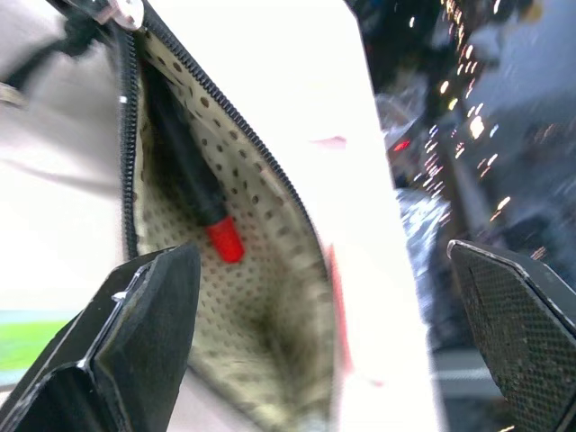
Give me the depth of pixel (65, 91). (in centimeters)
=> 16.8cm
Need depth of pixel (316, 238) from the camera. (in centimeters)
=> 16.9cm
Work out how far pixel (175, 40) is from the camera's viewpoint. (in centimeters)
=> 12.1cm
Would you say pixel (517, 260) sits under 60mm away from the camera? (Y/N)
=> N
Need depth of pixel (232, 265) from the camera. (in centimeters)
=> 20.7cm
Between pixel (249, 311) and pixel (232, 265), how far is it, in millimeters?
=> 32mm
